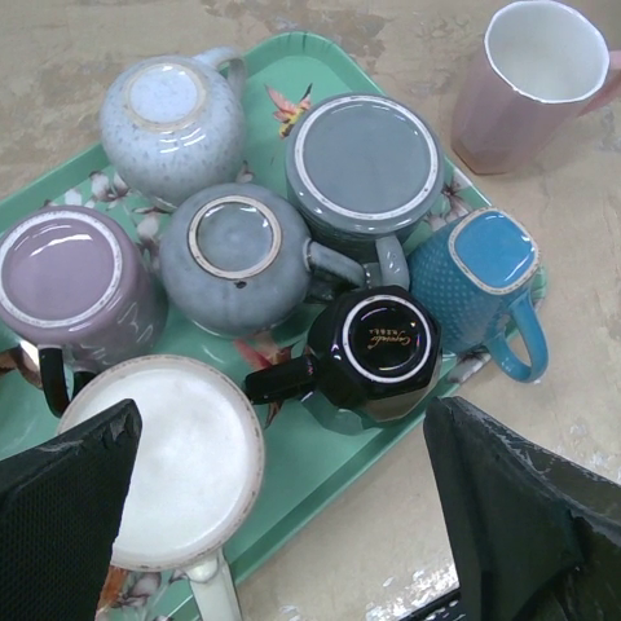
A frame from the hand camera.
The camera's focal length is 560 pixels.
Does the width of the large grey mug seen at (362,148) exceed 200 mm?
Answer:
No.
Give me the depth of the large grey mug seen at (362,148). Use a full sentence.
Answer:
Measured from the camera, the large grey mug seen at (362,148) is 353 mm away.
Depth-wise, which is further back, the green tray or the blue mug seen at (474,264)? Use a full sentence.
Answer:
Of the green tray and the blue mug seen at (474,264), the camera is farther from the green tray.
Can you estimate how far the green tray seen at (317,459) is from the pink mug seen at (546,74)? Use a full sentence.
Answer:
The segment joining the pink mug seen at (546,74) and the green tray seen at (317,459) has a length of 323 mm.
